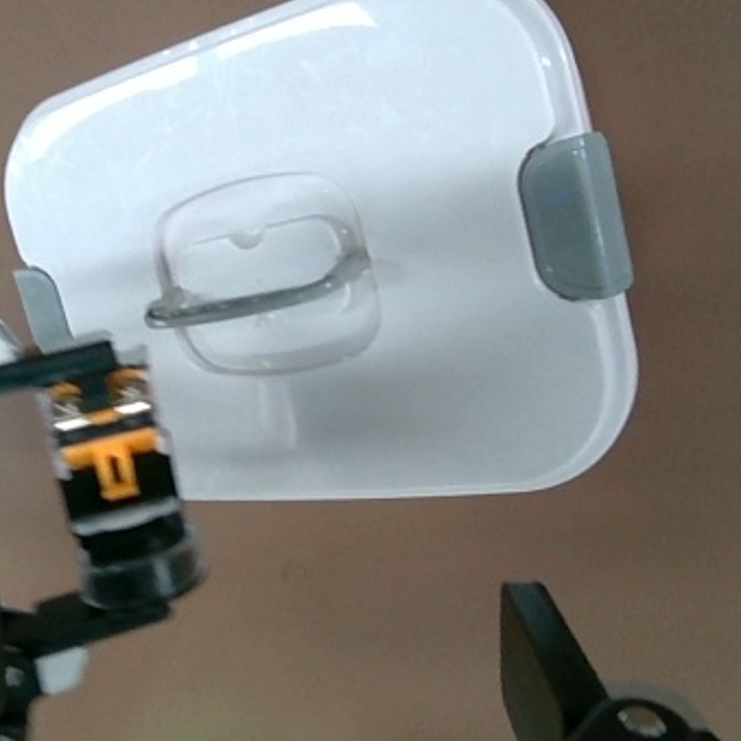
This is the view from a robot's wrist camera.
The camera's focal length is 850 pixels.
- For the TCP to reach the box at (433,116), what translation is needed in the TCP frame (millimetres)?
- 66mm to the right; 110mm up; 202mm forward
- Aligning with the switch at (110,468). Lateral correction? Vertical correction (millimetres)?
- 43mm to the left; 2mm up
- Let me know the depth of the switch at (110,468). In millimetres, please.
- Roughly 235mm
